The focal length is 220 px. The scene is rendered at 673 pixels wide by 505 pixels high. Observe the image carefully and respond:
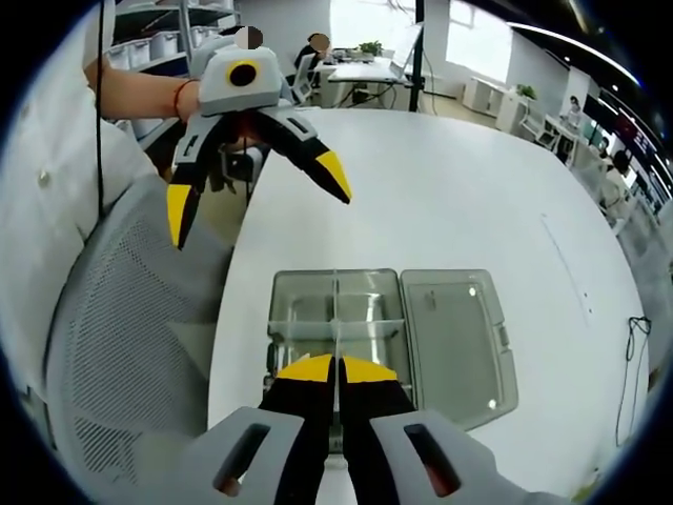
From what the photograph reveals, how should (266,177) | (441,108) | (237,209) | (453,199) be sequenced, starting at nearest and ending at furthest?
(453,199), (266,177), (237,209), (441,108)

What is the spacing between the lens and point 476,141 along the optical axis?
499mm

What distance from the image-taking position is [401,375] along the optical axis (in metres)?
0.17

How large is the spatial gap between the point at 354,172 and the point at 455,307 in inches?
11.16

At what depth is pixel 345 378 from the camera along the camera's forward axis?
88 millimetres

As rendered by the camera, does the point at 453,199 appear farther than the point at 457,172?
No

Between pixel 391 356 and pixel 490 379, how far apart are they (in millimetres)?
109

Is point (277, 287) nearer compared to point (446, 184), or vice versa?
point (277, 287)

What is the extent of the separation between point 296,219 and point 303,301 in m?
0.13

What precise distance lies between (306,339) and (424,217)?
0.23m

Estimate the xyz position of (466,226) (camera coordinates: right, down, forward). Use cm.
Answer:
(19.8, -4.7, 29.8)

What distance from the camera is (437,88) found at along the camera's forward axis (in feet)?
10.97

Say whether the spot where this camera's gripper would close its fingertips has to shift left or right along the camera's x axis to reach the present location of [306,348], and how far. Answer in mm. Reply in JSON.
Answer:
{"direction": "left", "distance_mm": 35}

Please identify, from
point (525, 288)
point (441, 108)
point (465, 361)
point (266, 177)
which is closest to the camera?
point (465, 361)

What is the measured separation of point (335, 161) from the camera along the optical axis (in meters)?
0.18

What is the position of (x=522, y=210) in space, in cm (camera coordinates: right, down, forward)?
(37.1, -9.4, 32.5)

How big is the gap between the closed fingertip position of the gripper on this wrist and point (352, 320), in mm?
98

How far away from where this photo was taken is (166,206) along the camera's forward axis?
0.19 meters

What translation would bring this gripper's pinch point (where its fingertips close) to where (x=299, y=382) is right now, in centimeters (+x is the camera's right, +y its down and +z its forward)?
(-1.9, -1.2, -4.7)

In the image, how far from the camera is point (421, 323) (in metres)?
0.19

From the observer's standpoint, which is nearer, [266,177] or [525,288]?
[525,288]

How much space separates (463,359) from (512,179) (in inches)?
18.62

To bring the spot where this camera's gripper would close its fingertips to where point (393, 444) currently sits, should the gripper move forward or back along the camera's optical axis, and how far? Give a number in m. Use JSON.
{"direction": "back", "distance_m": 0.082}

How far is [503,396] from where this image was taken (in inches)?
5.55

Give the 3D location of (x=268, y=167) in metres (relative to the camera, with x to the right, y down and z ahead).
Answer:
(-0.135, -0.176, 0.398)

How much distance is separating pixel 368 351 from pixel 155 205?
27.7cm

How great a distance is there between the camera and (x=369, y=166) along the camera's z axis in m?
0.39
